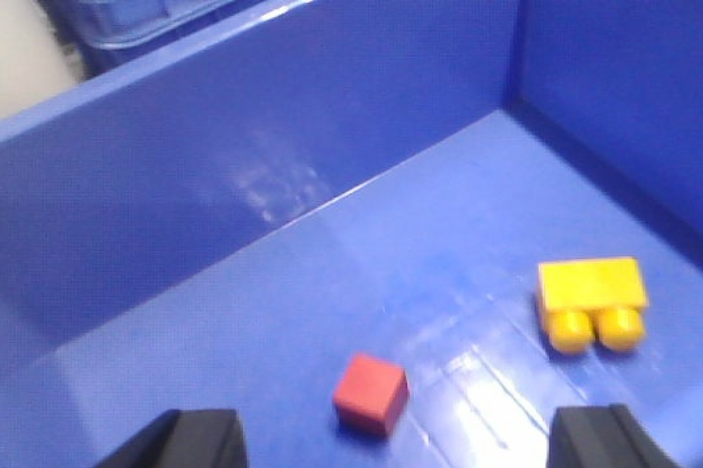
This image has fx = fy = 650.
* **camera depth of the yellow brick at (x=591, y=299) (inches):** 15.8
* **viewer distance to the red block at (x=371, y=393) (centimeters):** 38.2
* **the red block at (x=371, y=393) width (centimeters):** 4.2
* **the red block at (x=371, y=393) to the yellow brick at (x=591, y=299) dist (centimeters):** 14.8
